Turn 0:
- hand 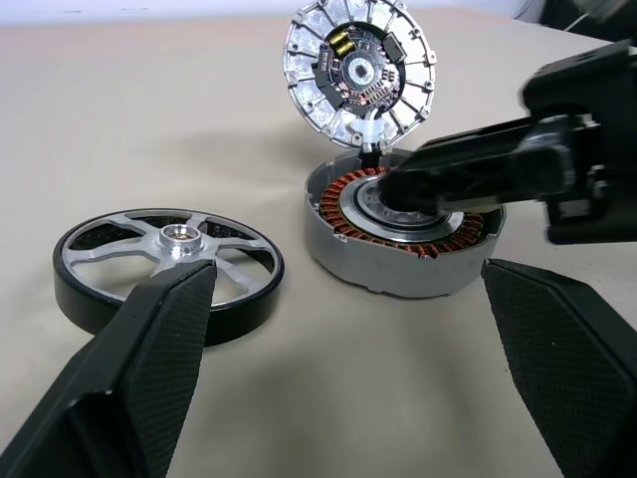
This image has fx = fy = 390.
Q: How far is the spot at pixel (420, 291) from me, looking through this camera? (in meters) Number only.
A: 0.169
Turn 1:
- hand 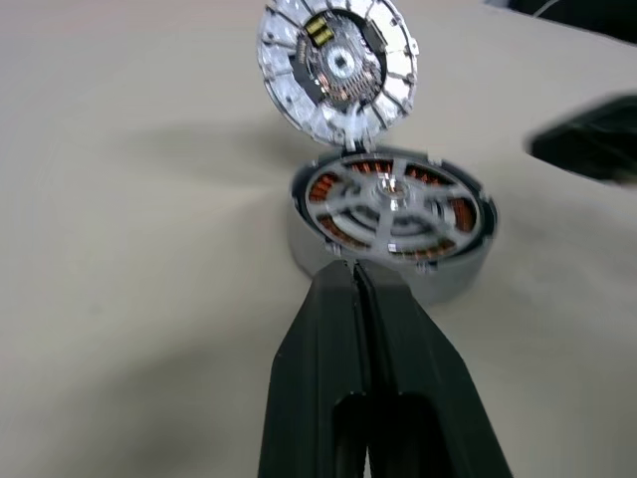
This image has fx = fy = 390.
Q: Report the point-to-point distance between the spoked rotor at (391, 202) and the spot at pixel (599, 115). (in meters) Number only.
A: 0.082
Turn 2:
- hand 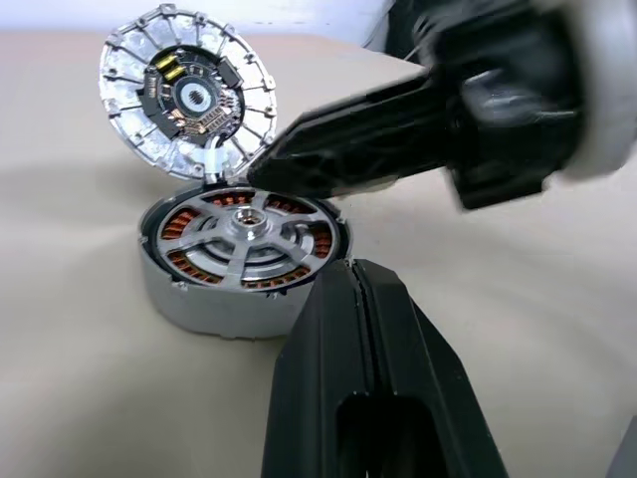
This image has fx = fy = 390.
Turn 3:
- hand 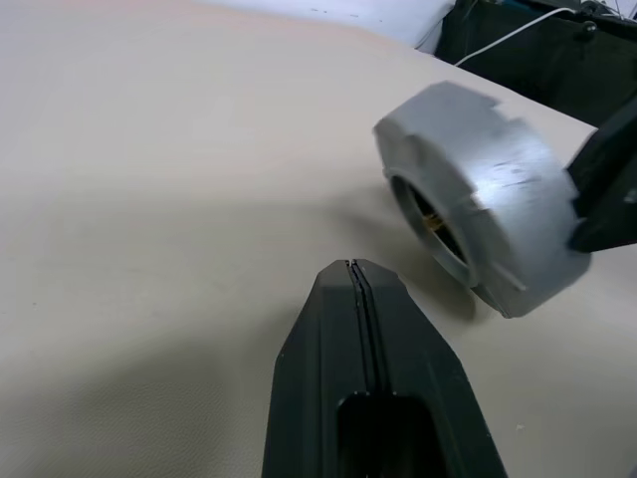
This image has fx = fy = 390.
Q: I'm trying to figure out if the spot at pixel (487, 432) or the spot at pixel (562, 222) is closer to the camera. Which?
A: spot at pixel (487, 432)
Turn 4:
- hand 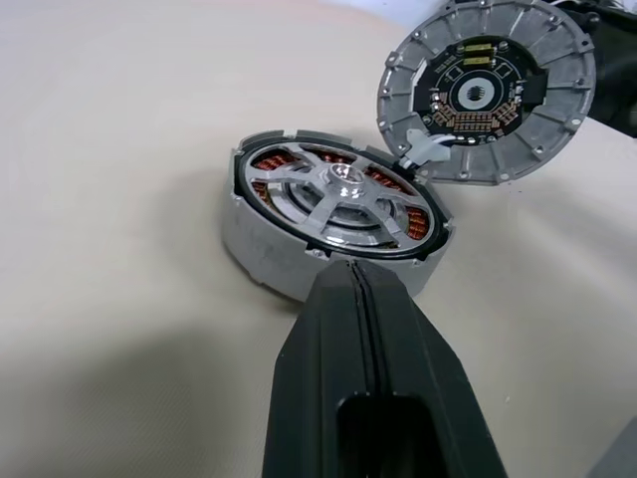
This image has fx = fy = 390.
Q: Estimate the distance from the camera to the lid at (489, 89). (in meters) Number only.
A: 0.172
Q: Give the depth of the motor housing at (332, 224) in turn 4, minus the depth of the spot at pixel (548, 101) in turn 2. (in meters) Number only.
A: 0.043
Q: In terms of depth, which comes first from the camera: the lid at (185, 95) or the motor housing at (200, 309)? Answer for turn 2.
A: motor housing
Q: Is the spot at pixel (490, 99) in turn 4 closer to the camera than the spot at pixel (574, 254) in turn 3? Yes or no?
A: no
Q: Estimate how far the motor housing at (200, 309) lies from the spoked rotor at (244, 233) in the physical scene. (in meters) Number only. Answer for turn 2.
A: 0.037
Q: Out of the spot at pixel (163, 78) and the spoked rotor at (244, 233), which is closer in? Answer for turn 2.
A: spoked rotor at (244, 233)
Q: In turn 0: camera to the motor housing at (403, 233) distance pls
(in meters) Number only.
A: 0.170
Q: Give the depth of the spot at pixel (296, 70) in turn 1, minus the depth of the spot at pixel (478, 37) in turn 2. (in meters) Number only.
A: 0.092
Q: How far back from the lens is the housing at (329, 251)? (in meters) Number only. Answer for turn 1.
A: 0.156
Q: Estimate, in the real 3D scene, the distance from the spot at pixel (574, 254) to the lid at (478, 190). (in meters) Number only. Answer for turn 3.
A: 0.039
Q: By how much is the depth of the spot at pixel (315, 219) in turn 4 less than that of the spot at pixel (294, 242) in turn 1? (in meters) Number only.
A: 0.037
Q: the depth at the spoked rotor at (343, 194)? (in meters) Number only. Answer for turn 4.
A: 0.158
